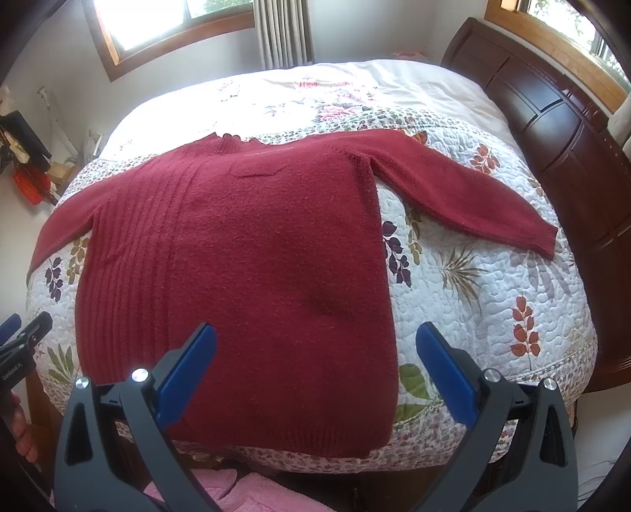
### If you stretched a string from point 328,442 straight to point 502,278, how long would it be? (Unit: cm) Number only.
33.8

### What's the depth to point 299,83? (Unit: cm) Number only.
82.8

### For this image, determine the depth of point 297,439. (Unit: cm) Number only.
20.4

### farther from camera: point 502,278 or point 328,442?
point 502,278

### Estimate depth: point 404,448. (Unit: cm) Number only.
22.8

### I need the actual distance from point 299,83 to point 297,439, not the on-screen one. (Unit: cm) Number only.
112.6

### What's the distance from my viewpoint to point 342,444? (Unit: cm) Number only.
20.5

